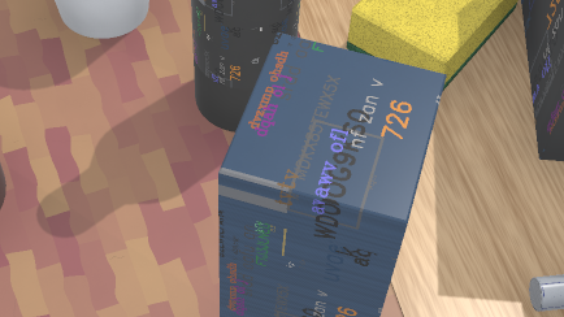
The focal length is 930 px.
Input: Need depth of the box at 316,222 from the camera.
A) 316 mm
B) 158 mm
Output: A
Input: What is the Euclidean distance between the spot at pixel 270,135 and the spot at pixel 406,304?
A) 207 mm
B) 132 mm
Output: A
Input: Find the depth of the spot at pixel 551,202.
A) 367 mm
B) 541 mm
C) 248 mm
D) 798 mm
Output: B
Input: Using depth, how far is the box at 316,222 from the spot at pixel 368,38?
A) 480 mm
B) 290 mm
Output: B
